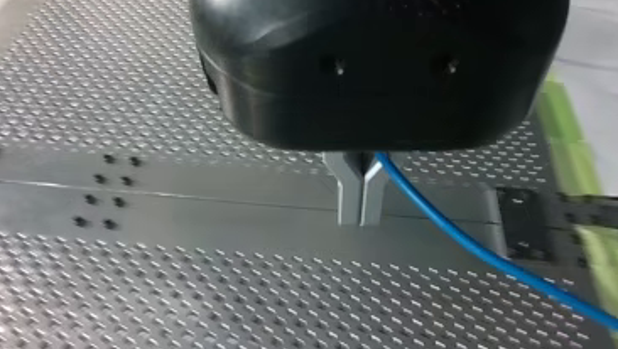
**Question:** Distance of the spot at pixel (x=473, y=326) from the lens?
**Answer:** Looks like 0.481 metres.

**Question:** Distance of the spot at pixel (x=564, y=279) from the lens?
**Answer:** Looks like 0.521 metres.

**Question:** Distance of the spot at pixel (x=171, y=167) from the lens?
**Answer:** Looks like 0.595 metres.

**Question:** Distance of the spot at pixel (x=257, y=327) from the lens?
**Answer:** Looks like 0.469 metres.

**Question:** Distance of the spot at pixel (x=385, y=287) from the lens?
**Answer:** Looks like 0.504 metres.

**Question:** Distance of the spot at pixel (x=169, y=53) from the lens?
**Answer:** Looks like 0.738 metres.

